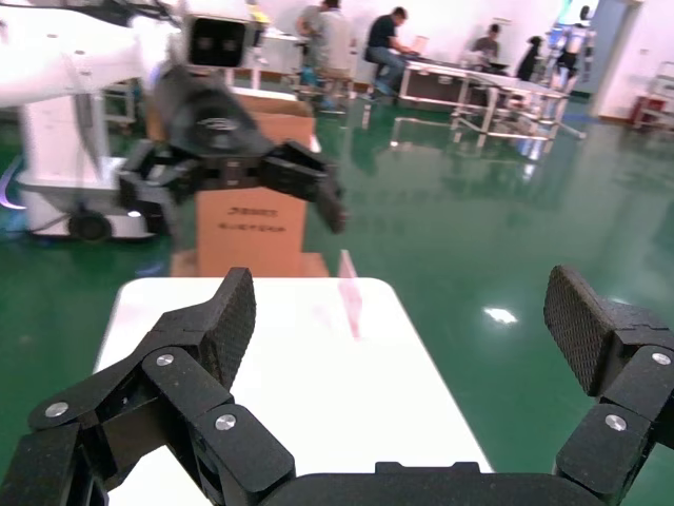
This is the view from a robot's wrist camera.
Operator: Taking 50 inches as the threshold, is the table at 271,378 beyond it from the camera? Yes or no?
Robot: no
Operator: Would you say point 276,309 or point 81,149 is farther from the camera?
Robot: point 81,149
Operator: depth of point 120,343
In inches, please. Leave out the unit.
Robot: 32.9
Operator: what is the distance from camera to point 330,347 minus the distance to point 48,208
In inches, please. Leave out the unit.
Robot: -56.0
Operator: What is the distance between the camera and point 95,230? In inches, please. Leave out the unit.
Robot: 92.3
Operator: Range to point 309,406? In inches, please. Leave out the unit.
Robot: 29.2
